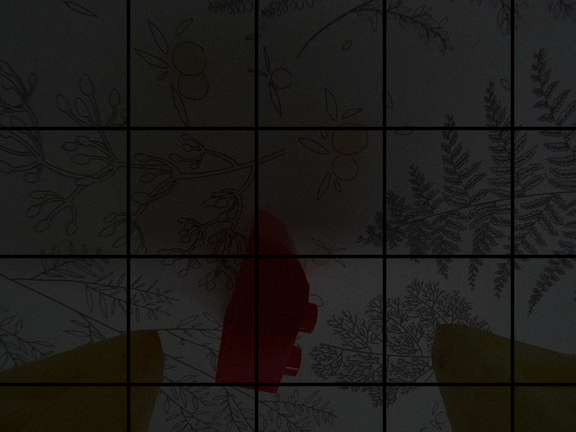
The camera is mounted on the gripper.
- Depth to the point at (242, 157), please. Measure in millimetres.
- 119 mm
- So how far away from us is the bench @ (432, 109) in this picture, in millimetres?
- 121 mm
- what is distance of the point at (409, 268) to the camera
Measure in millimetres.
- 135 mm
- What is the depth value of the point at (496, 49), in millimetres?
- 118 mm
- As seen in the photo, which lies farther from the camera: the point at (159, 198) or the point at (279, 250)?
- The point at (159, 198)
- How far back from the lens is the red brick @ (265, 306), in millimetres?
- 98 mm
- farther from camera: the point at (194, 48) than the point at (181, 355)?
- No
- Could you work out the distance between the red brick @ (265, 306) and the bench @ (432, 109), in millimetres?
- 87 mm
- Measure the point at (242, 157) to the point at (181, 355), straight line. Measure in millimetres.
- 79 mm
